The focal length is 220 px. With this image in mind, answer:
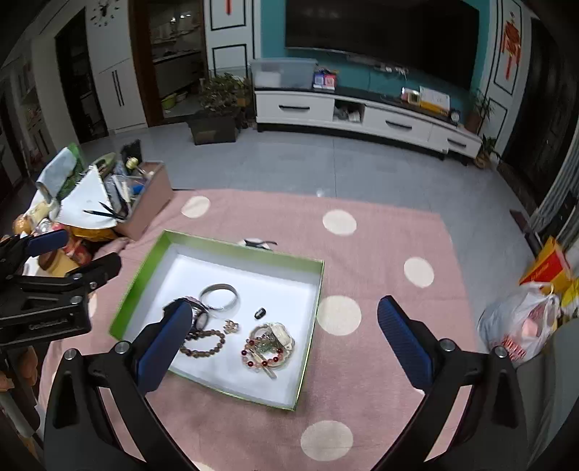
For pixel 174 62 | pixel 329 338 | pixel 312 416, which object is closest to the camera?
pixel 312 416

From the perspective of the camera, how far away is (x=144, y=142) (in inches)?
69.15

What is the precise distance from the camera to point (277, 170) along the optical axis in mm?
1347

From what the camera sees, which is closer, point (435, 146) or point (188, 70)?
point (435, 146)

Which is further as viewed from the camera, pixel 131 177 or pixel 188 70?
pixel 188 70

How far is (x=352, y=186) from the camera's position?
126.0 cm

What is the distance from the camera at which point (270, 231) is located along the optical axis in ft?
1.450

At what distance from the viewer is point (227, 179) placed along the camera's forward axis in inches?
50.94

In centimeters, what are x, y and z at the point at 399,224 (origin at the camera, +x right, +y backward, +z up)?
(25.3, -45.6, 2.4)

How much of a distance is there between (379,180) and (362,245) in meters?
1.066

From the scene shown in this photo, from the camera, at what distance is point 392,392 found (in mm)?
241

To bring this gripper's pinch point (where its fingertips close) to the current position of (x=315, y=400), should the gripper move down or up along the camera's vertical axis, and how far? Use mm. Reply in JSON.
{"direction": "down", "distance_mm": 192}

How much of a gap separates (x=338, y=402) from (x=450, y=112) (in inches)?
88.78

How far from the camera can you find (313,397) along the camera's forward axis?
0.811ft

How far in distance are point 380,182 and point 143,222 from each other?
1.301 meters

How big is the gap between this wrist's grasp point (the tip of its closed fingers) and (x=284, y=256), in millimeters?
189

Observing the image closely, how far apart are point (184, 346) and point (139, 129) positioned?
9.327 ft

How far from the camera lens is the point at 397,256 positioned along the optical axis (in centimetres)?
40.1

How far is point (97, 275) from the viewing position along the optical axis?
0.106 meters

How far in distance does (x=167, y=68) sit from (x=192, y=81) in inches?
28.34

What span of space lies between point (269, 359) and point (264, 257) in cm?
15.0

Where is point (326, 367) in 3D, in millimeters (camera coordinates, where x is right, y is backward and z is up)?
(58, -276, -190)

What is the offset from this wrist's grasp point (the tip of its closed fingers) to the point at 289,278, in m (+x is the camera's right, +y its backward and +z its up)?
(0.003, -0.234, -0.035)

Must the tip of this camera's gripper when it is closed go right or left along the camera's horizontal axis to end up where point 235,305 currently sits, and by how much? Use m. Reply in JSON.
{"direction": "left", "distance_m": 0.083}

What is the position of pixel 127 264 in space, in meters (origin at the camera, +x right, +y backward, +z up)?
(-0.334, -0.378, -0.061)

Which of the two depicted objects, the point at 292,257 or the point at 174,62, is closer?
the point at 292,257

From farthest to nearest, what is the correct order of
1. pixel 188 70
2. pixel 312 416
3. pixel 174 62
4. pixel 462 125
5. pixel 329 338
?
pixel 188 70 > pixel 174 62 > pixel 462 125 > pixel 329 338 > pixel 312 416
